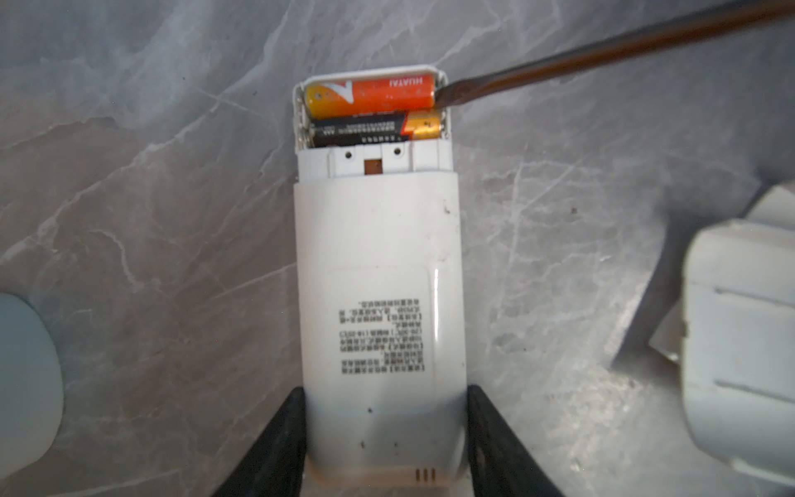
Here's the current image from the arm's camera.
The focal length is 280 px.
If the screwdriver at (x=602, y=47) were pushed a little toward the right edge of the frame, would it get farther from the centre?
Yes
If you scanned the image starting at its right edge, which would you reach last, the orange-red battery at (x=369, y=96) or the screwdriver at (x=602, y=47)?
The orange-red battery
